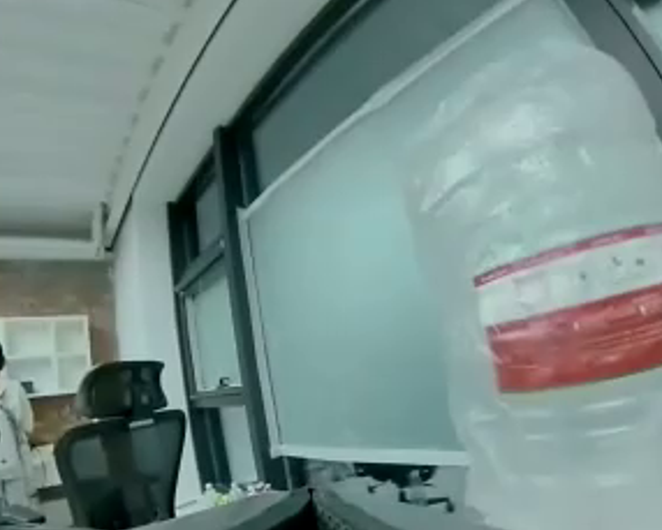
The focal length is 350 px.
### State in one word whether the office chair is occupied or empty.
Empty

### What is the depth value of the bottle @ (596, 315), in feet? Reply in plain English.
0.7 feet from the camera.

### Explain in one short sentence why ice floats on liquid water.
Ice floats because it is less dense than liquid water.

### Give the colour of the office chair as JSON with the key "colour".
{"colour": "black"}

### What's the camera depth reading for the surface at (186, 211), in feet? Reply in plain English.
About 8.4 feet.

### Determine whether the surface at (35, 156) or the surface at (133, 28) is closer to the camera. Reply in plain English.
The surface at (133, 28) sits closer.

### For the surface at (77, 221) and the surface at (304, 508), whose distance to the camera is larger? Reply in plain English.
I'd go with the surface at (77, 221).

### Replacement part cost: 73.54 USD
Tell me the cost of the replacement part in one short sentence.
The replacement part costs 73.54 USD.

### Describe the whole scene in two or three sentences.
This is a tilted view of an indoor room that looks like an office, with a large clear plastic bottle close to the camera on the right. Behind it are dark-framed windows with a pale shade. An office chair stands on the left, with white shelving against a brick wall in the background and part of a person at the left edge.

